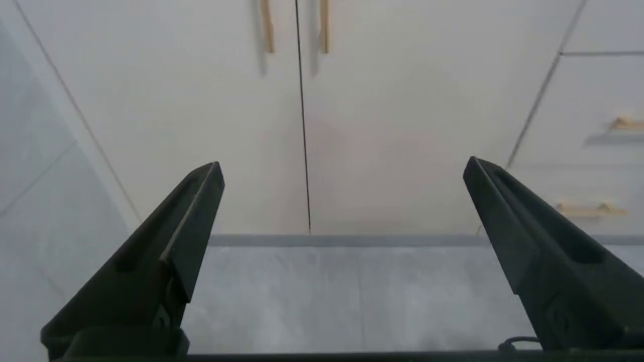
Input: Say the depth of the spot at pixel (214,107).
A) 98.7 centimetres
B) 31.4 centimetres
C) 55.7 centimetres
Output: C) 55.7 centimetres
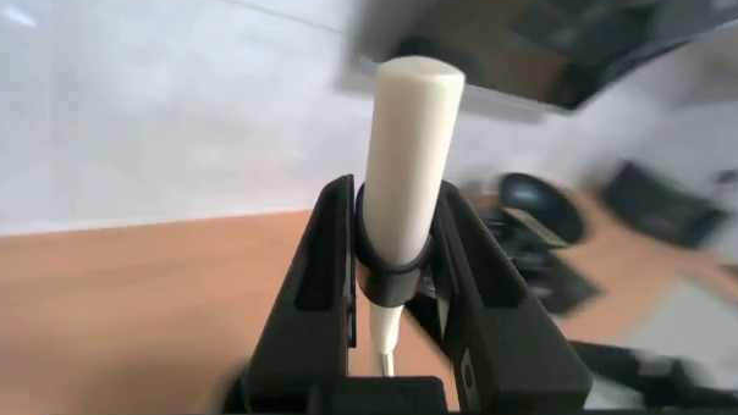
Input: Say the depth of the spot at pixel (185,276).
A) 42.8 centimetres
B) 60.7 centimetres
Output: B) 60.7 centimetres
